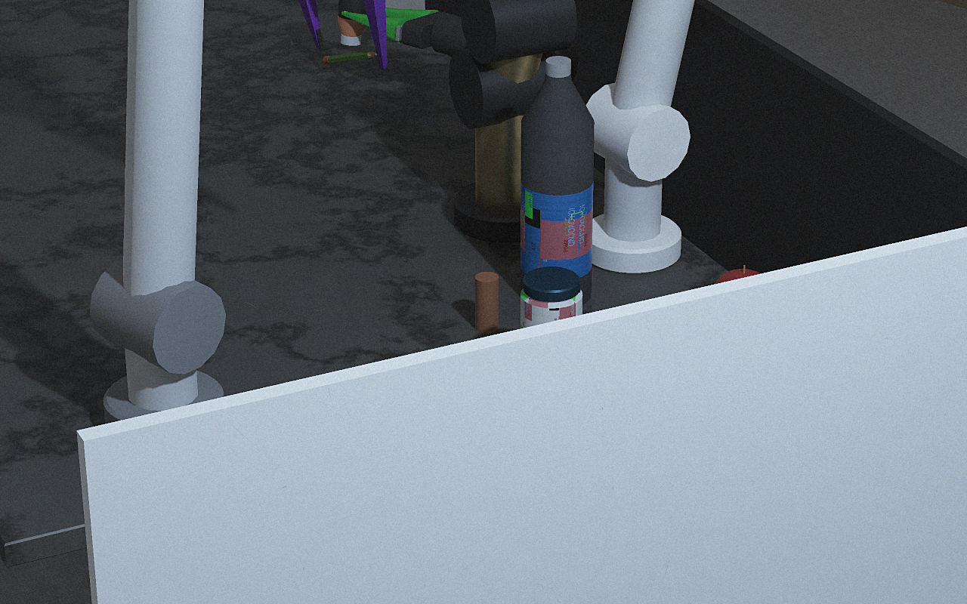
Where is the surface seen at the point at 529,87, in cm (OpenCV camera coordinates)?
(5.9, -27.1, 317.8)

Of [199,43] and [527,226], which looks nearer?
[199,43]

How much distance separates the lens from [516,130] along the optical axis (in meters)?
3.208

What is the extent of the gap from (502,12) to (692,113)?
717 millimetres

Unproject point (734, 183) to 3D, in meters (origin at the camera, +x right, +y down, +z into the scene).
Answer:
(0.366, -0.172, 3.658)

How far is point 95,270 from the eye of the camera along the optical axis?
125.27 inches

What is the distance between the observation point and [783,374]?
2.476m

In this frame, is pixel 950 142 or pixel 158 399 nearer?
pixel 158 399

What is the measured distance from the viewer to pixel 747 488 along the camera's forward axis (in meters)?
2.518

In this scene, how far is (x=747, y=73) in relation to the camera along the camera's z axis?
356.0cm

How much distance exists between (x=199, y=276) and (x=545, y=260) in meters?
0.449

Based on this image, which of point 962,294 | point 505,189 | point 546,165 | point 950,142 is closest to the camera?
point 962,294

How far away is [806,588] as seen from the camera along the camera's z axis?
2613mm

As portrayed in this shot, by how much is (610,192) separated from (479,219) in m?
0.189

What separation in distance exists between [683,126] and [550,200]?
21.7cm

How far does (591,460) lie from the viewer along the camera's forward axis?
94.98 inches

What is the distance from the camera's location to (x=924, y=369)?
255.8cm
